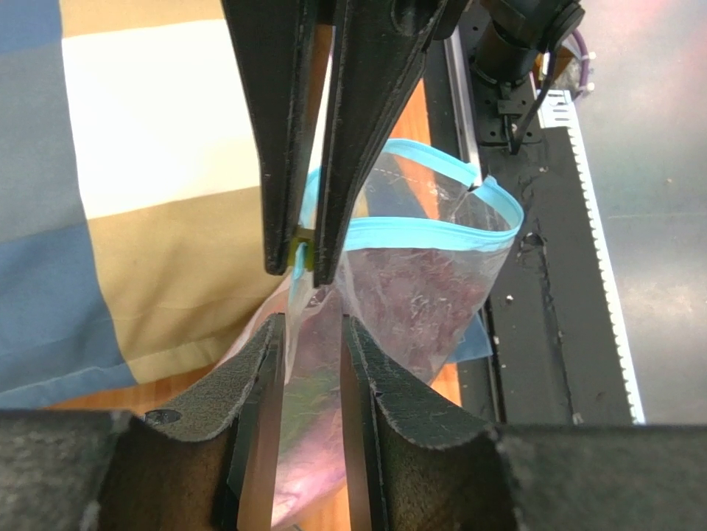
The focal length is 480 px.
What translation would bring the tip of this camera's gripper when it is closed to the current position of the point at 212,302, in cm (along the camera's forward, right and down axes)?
(19.1, -9.0, 0.6)

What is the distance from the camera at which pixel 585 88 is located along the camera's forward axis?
56.2 cm

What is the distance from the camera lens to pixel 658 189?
538mm

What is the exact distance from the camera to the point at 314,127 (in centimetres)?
12.4

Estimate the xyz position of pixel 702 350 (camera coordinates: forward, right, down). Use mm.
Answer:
(484, 335, 82)

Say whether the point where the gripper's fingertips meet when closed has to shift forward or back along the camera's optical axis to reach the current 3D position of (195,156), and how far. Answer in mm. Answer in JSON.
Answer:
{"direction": "forward", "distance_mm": 169}

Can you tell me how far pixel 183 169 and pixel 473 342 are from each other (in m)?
0.268

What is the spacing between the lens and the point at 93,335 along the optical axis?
0.326m

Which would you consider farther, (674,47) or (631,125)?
(674,47)

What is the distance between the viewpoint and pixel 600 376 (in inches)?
18.13

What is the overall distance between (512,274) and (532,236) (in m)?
0.047

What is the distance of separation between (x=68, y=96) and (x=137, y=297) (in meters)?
0.142

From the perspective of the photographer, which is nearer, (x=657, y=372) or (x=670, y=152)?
(x=657, y=372)

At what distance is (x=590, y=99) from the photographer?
0.565 meters

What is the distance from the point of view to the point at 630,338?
18.81 inches

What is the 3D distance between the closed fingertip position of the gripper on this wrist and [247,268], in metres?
0.195

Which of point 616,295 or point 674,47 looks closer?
point 616,295

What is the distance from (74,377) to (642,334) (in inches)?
20.05

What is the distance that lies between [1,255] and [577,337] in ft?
1.569

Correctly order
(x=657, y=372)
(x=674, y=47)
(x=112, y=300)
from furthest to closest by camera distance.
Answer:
(x=674, y=47), (x=657, y=372), (x=112, y=300)

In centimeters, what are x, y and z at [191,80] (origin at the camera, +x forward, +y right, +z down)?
(32.9, -11.5, -13.0)

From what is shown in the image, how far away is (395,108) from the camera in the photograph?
0.114 meters

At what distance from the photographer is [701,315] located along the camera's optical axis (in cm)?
49.6

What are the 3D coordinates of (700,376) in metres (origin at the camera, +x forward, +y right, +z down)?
(0.476, 0.328, 0.105)

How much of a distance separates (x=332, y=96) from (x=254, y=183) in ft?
0.760

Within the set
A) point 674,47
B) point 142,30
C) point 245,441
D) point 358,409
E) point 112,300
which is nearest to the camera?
point 245,441

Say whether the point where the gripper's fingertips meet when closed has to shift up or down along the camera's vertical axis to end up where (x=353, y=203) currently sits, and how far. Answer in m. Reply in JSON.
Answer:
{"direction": "up", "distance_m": 0.037}
